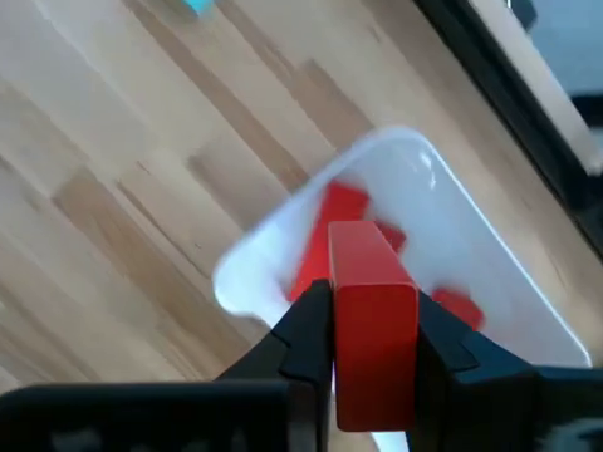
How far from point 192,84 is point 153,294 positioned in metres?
0.156

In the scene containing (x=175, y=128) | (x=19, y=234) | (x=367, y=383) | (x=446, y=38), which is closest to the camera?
(x=367, y=383)

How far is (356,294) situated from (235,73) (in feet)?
0.771

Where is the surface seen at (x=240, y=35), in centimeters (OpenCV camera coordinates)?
(-3.9, -12.3, 26.5)

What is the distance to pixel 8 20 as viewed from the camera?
0.879ft

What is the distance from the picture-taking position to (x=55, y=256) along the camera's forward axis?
12.13 inches

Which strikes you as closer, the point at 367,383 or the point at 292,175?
the point at 367,383

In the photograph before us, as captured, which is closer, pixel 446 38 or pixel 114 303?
pixel 446 38

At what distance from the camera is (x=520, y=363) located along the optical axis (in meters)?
0.061

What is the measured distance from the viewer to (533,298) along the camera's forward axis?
0.228 metres

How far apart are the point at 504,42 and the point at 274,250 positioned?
204 mm

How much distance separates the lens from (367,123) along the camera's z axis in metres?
0.276

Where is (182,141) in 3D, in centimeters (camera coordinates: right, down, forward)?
(-8.1, -5.8, 28.4)

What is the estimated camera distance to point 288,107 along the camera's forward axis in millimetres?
275

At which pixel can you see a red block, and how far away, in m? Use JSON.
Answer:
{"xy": [373, 301], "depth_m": 0.072}

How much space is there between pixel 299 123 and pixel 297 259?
96 mm

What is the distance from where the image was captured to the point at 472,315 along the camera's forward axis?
10.80 inches

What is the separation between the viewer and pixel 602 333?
12.10 inches
